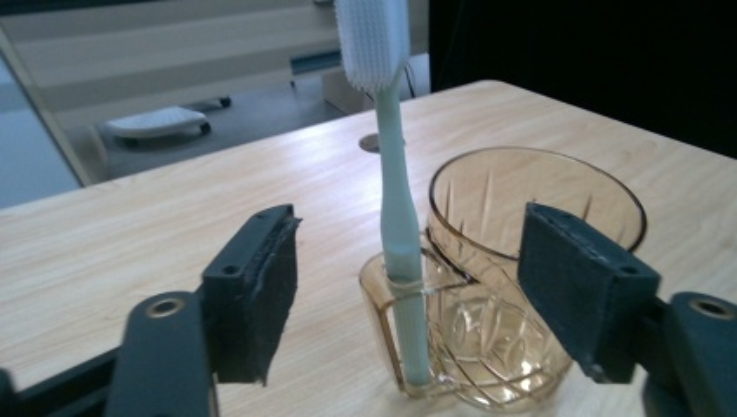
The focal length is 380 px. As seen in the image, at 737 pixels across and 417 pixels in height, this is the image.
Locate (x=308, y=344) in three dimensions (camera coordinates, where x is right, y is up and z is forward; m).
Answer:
(-0.034, -0.076, 0.211)

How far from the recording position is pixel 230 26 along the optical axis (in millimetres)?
1252

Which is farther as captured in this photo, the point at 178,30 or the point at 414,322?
the point at 178,30

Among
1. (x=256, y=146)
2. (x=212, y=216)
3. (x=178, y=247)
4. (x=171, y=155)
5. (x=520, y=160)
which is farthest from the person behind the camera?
(x=171, y=155)

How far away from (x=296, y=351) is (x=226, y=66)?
132.9cm

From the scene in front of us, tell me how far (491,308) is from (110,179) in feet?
5.746

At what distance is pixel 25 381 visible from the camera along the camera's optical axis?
0.656ft

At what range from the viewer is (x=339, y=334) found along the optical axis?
21.5 cm

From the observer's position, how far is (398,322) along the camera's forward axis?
0.139 m

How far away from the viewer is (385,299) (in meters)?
0.128

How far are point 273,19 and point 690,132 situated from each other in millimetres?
1298

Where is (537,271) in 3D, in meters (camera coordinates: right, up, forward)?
(0.041, -0.016, 0.092)

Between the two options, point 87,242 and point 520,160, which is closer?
point 520,160

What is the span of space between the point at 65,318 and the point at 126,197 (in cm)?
13.8

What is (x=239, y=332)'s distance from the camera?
0.071 meters

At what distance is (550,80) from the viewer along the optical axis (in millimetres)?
1264

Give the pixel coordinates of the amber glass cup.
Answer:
(511,287)

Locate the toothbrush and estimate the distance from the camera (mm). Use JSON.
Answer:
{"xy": [398, 186], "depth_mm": 110}

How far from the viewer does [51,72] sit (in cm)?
108.9
